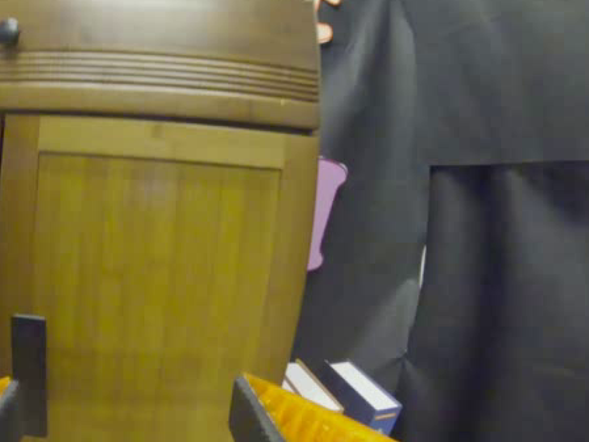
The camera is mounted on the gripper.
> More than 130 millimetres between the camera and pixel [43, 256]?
yes
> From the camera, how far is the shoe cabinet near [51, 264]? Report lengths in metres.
The z-distance from the camera to the shoe cabinet near [51, 264] is 0.295 metres.
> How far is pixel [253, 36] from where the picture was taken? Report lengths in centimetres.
Pixel [253, 36] lies at roughly 34.3 centimetres from the camera.
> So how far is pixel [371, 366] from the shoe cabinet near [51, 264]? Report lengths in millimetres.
The shoe cabinet near [51, 264] lies at a distance from pixel [371, 366] of about 1099 millimetres.
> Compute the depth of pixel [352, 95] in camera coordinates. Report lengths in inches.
The depth of pixel [352, 95] is 45.7 inches.
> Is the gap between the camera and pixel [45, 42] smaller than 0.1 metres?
no
